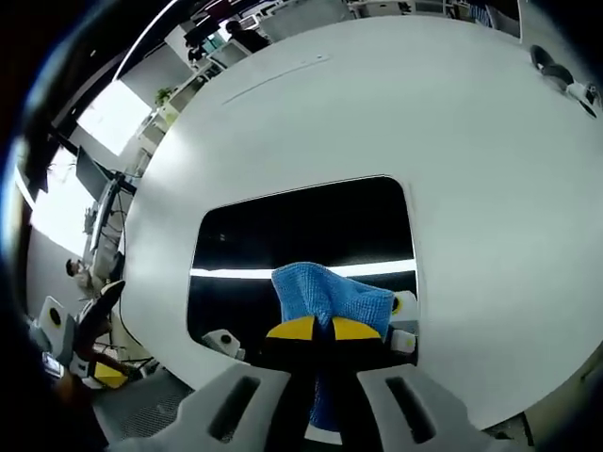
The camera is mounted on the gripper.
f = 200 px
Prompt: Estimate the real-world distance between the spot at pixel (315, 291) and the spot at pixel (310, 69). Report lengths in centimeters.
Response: That's roughly 41.7 centimeters.

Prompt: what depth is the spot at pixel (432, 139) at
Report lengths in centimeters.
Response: Its depth is about 15.3 centimeters.

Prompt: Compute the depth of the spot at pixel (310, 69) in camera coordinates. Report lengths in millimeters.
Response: I'd estimate 311 millimeters.

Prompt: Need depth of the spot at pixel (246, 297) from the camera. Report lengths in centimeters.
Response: Depth: 16.1 centimeters.

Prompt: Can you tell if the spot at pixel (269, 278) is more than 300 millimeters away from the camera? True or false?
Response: False

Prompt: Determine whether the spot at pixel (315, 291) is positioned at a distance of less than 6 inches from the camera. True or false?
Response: True

